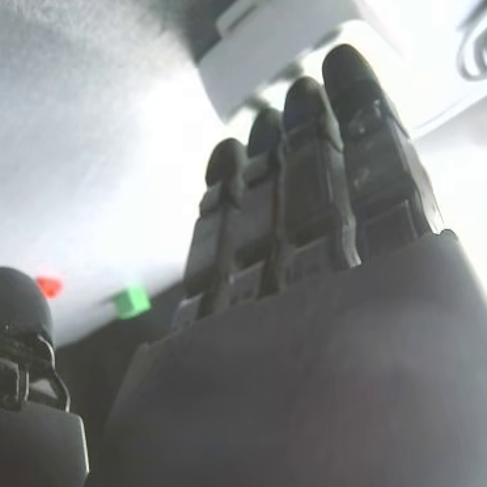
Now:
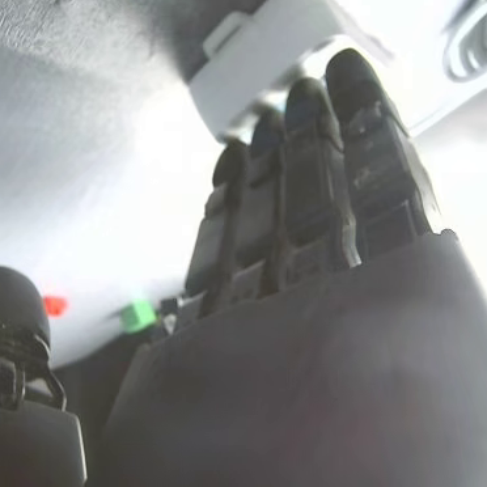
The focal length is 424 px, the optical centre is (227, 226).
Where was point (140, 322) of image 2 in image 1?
[135, 309]
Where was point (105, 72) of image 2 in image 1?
[114, 46]
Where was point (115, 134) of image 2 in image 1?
[120, 112]
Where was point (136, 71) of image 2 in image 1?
[146, 47]
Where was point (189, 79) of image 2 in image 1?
[199, 58]
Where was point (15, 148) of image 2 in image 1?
[16, 121]
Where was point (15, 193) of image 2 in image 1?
[14, 167]
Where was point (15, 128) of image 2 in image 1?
[17, 100]
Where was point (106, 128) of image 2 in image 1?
[111, 106]
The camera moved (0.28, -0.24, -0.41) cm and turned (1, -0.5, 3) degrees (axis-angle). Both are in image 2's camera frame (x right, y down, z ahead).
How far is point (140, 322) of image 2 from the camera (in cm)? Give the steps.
Same point in image 1: (135, 309)
Lens distortion: small
Without the rotation = (135, 309) rotated by (-1, 0.5, -3) degrees = (143, 321)
Shift in x = 143 - 140 = 3 px, too small to triangulate
Depth ≈ 50.5 cm
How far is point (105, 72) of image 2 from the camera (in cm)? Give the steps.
Same point in image 1: (114, 46)
Lens distortion: small
Without the rotation = (114, 46) rotated by (-1, 0.5, -3) degrees = (110, 61)
Shift in y = 61 - 72 = -11 px
Pixels from centre = 61 - 226 = -165 px
Depth = (focal length × move down - pixels from centre × move ahead) / shift = (424 × (-0.24) - (-165) × (-0.41)) / (-11) = (-101.76 - 67.65) / (-11) = -169.41 / (-11) = 15.4 cm
